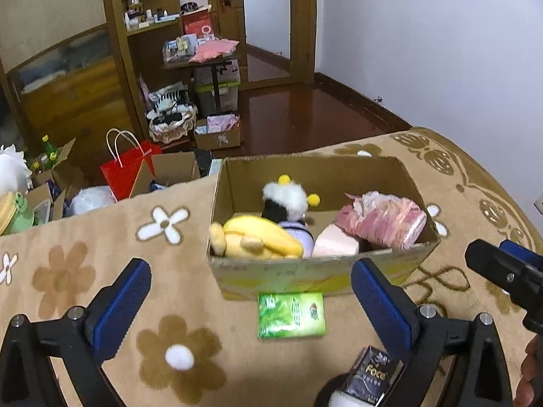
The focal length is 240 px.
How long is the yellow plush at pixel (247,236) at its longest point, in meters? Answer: 0.076 meters.
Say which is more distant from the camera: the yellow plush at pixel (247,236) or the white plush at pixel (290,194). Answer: The white plush.
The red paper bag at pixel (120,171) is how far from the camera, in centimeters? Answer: 73.9 centimeters.
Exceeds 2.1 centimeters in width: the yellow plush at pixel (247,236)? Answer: Yes.
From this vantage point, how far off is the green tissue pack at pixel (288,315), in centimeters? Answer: 23.3 centimeters.
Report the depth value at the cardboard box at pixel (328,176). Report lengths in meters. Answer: 0.310 meters.
